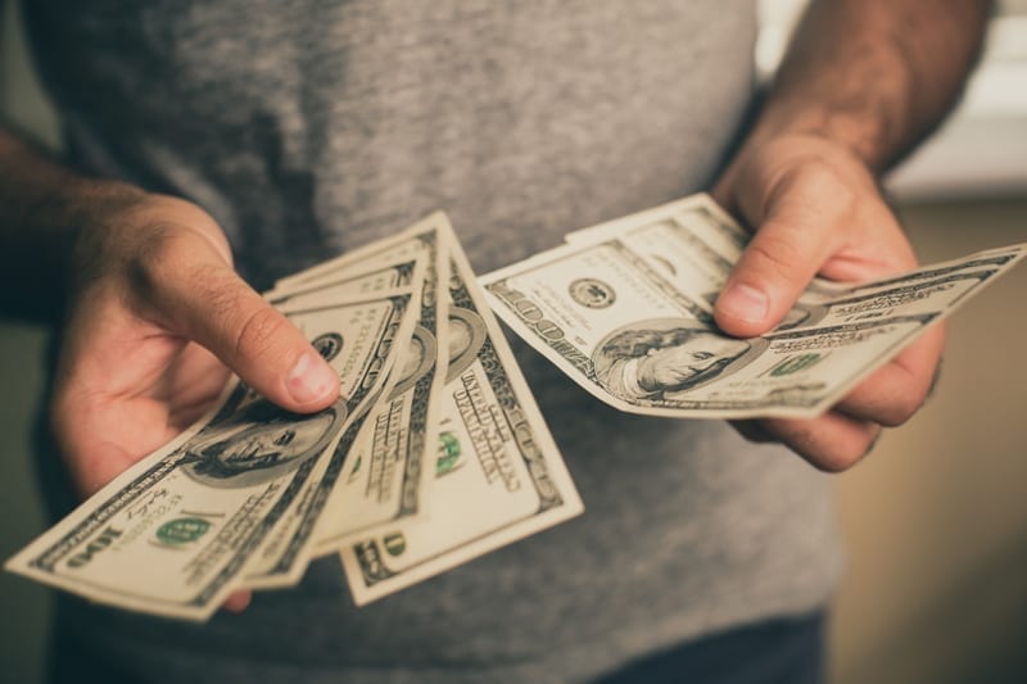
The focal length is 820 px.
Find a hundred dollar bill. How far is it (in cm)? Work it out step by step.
Position in the image: (211, 487)
Edges: (80, 594), (407, 306)
Size in the image = √((407 - 80)² + (594 - 306)²) = 436 px
Physical size ≈ 13.5 cm
Depth = focal length × physical size / size in the image = 820 × 13.5 / 436 = 25.4 cm
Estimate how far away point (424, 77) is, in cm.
29.9
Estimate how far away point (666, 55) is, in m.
0.320
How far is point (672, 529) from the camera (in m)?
0.333
